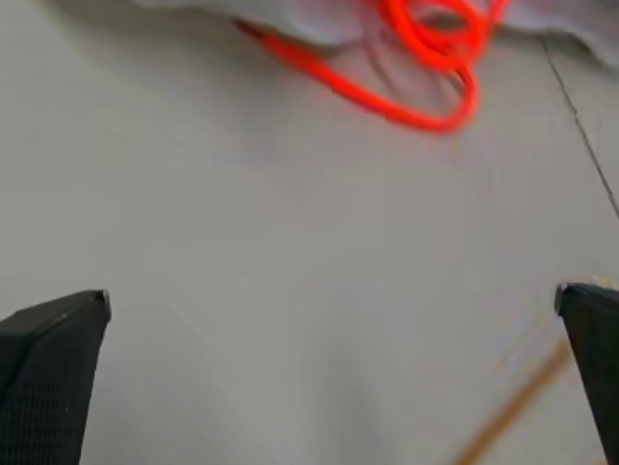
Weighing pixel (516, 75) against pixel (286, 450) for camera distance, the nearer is pixel (286, 450).
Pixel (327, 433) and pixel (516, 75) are 6.7 inches apart.
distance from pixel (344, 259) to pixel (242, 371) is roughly 2.0 inches
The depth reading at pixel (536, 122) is 10.8 inches.
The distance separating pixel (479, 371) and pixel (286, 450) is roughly 3.0 inches.
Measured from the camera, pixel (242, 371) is 6.7 inches away.
